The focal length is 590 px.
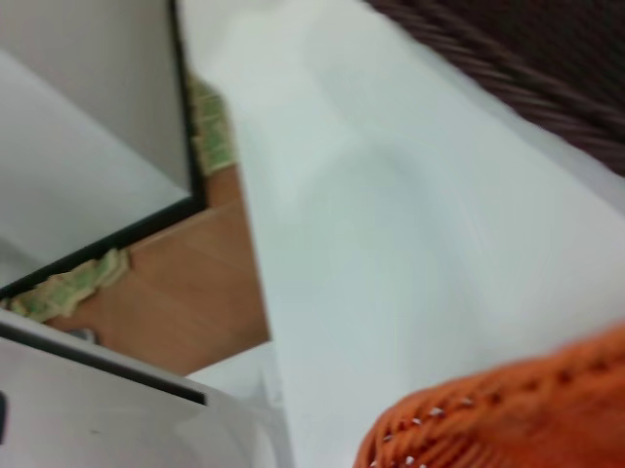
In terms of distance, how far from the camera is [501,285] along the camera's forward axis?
0.872 feet

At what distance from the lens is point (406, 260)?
29.4cm

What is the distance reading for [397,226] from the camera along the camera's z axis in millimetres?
304

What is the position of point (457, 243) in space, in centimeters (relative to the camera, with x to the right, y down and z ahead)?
(6.7, 0.4, 28.5)

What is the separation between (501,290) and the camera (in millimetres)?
265

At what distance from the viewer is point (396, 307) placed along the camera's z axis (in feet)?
0.94

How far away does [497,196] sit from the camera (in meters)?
0.28

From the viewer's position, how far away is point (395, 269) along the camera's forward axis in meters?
0.29

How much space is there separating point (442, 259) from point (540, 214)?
0.05 m

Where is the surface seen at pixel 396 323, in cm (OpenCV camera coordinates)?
(3.7, 4.2, 28.3)

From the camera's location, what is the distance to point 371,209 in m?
0.32

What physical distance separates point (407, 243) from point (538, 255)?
0.207ft

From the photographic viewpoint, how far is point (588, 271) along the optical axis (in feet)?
0.82

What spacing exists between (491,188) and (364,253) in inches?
2.79

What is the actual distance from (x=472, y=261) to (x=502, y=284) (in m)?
0.02

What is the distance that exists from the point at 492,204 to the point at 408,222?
42 mm

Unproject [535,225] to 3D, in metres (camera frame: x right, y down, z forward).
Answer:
(0.098, -0.004, 0.270)
